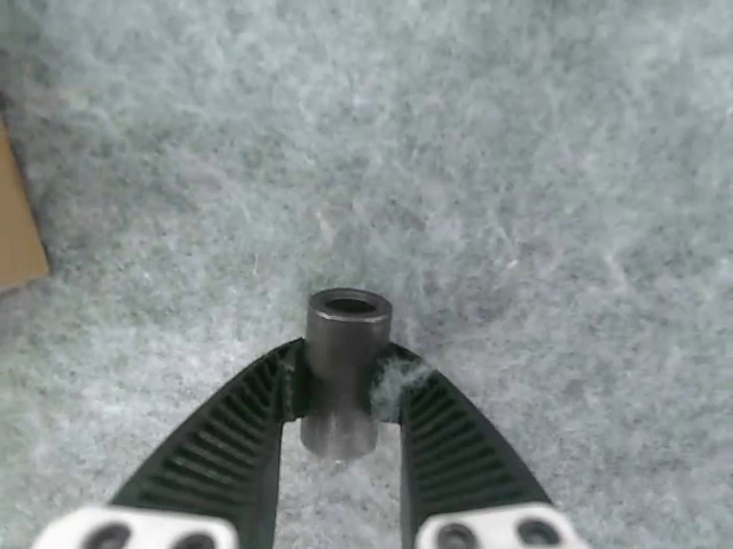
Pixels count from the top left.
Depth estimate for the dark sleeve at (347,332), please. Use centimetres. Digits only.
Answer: 10.7
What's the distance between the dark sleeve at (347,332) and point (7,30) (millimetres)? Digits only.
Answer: 112
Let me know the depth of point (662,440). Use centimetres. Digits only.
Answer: 13.6
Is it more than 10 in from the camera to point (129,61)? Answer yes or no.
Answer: no
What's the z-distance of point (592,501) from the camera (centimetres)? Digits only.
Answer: 14.1
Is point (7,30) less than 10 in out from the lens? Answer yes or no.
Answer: yes
